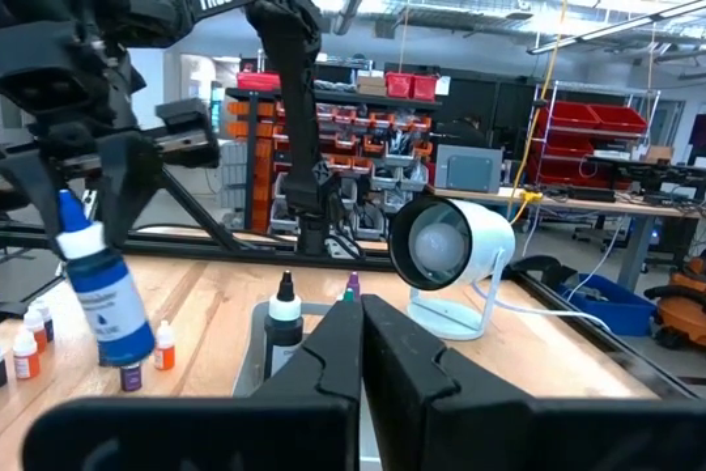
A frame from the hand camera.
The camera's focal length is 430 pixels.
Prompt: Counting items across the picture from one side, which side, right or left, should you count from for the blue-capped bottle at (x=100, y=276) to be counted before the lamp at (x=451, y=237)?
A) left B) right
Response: A

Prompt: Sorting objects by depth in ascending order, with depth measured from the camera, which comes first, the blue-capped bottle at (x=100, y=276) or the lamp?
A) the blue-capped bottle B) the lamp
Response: A

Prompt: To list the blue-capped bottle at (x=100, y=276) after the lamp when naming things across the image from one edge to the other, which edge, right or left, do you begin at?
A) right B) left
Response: A

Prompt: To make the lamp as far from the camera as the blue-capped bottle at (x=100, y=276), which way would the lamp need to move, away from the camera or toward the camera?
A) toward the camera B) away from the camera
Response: A

